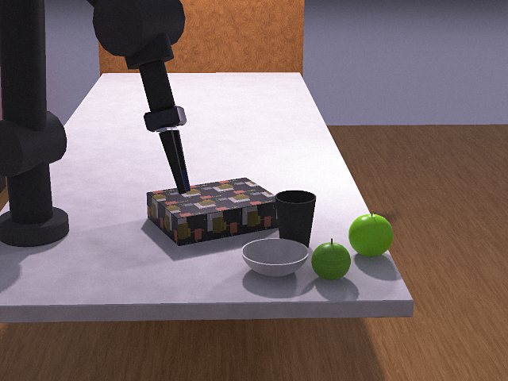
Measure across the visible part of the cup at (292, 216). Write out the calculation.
True size ≈ 6.3 cm
Edge pixels: (277, 214), (312, 220)
Size in pixels = sqrt((312 - 277)^2 + (220 - 214)^2) = 36 px
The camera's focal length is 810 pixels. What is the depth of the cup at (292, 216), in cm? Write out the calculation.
Depth = focal length * true size / size in pixels = 810 * 6.3 / 36 = 141.8 cm
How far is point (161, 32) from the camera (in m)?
1.272
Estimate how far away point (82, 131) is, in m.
2.258
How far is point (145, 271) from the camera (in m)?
1.373
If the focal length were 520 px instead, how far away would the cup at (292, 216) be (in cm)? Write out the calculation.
Depth = focal length * true size / size in pixels = 520 * 6.3 / 36 = 91.0 cm
